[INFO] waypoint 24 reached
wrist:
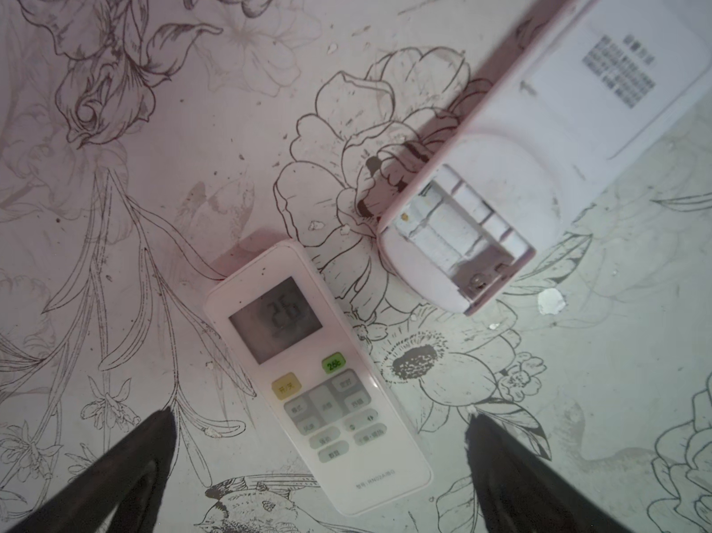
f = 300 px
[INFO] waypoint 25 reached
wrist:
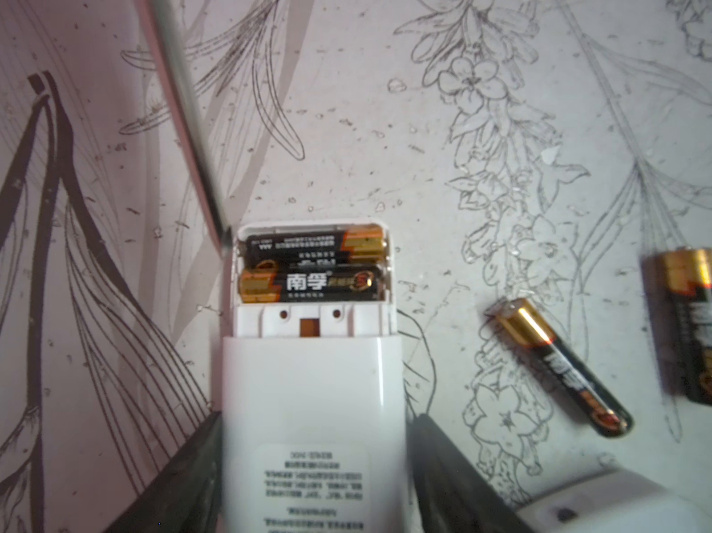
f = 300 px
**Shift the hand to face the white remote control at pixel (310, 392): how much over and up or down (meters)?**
0.001m to the left, 0.021m up

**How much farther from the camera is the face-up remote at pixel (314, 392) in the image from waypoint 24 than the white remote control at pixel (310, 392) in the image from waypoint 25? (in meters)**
0.063m

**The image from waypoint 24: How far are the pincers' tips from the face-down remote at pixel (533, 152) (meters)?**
0.120m

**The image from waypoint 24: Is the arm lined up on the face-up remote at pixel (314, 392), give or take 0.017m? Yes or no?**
no

